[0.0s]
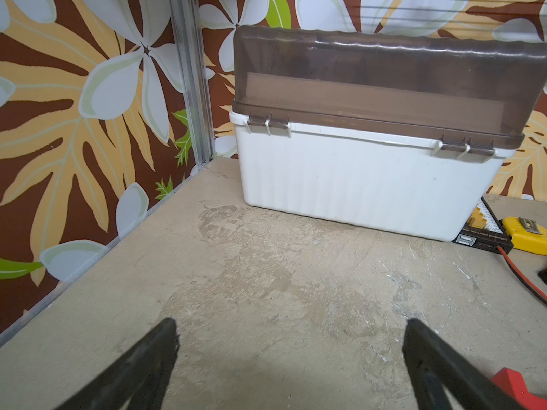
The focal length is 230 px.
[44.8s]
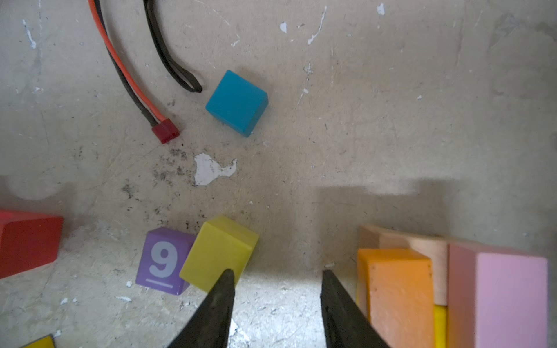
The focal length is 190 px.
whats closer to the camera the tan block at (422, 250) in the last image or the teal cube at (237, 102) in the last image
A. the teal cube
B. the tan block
B.
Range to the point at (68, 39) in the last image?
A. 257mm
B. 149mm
B.
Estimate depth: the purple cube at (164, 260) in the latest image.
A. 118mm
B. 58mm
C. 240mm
A.
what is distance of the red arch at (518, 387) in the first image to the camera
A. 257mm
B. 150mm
B.
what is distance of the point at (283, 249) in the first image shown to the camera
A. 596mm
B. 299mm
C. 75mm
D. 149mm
B.
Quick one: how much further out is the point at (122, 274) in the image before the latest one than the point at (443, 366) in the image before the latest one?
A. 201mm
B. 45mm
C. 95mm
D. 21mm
A.
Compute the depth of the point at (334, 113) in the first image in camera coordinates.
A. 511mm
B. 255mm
B.
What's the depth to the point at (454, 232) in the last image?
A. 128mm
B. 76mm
A.
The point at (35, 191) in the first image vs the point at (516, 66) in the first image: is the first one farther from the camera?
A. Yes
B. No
A.
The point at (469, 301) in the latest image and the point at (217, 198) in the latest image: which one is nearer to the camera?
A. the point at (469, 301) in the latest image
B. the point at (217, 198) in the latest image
A.
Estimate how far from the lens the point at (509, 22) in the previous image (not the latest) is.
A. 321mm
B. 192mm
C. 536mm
A.
